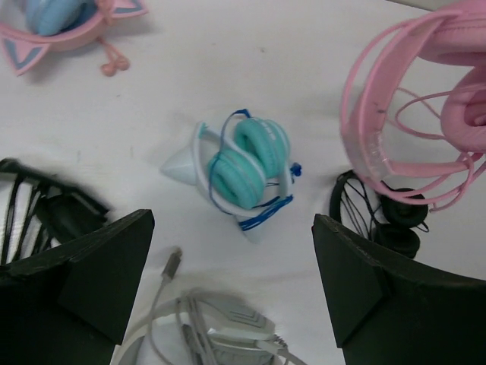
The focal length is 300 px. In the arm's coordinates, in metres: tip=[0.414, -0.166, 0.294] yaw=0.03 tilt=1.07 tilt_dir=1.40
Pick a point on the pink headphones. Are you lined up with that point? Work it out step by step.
Pink headphones: pixel (448, 36)
Going straight down, the gripper lands at: (166, 225)
Offset right in the image: about 0.200 m
Offset up in the image: about 0.163 m
Image right, in the arm's axes = (cos(yaw), sin(yaw)) = (cos(0.03), sin(0.03)) = (1.000, 0.030)
Image up, in the arm's axes = (-sin(yaw), cos(yaw)) = (-0.030, 1.000)
Move = offset right * image right + offset up * image up = 0.200 * (1.000, 0.030) + 0.163 * (-0.030, 1.000) = (0.195, 0.169) m
Target = tip + move = (0.414, -0.166) + (0.195, 0.169) = (0.609, 0.003) m
Distance to move = sqrt(0.195^2 + 0.169^2) = 0.258 m
Lined up (within 0.02 m)? 0.258 >= 0.02, so no
